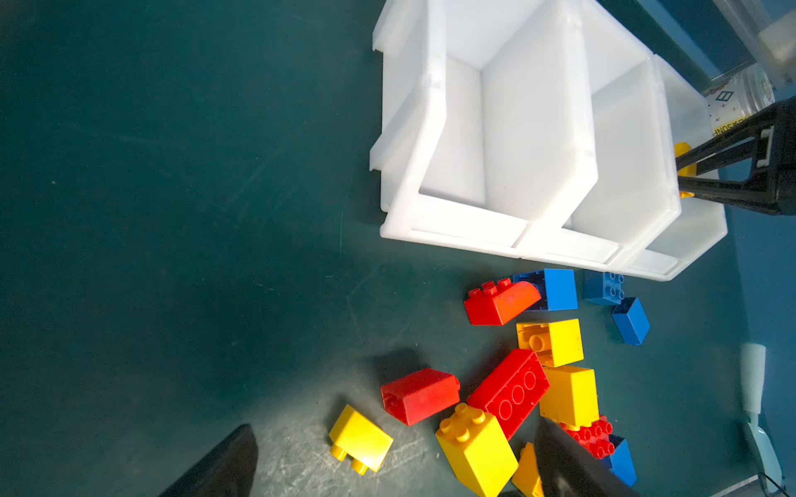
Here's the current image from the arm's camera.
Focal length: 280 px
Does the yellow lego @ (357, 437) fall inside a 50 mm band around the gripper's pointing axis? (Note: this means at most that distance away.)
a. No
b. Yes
a
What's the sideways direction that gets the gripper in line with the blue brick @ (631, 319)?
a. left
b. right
b
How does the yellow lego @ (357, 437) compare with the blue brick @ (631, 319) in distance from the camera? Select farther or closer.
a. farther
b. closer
b
